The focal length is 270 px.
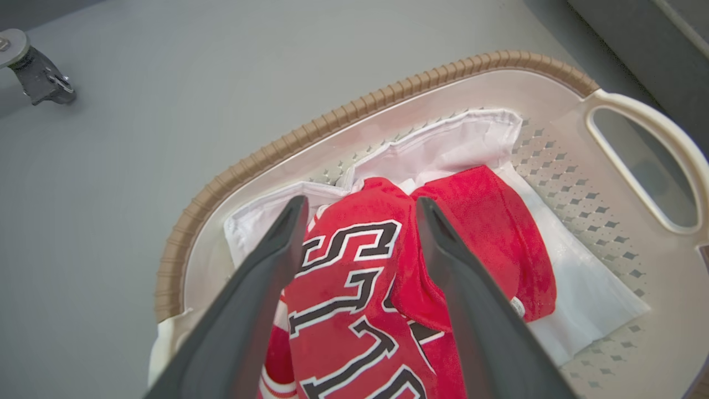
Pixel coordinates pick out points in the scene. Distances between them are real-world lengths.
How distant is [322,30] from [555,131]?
0.303 m

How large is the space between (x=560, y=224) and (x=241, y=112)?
34.7 centimetres

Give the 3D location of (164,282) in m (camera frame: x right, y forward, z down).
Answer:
(-0.090, 0.124, 0.044)

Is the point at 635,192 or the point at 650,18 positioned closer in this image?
the point at 635,192

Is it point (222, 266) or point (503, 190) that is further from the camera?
point (503, 190)

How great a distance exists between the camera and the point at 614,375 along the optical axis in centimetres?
16.1

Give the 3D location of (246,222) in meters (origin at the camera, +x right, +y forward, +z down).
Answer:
(-0.065, 0.160, 0.019)

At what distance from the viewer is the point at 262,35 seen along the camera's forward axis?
0.351 m

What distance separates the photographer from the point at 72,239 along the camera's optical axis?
0.269 m

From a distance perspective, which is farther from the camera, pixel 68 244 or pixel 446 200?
pixel 68 244

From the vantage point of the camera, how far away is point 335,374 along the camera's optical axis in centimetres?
13.5

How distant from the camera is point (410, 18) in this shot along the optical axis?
37.4cm

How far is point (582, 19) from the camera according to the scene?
400 millimetres

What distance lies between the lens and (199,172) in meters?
0.296

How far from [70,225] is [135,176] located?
84mm

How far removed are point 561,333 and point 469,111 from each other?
0.185 metres

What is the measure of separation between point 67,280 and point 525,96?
1.489ft

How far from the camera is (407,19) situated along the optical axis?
0.373m

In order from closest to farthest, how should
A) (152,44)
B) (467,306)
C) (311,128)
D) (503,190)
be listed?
(467,306)
(311,128)
(503,190)
(152,44)

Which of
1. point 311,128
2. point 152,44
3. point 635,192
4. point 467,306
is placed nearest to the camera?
point 467,306

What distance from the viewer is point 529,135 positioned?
0.222 meters

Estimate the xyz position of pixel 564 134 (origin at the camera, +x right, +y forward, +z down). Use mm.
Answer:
(158, 200, -42)
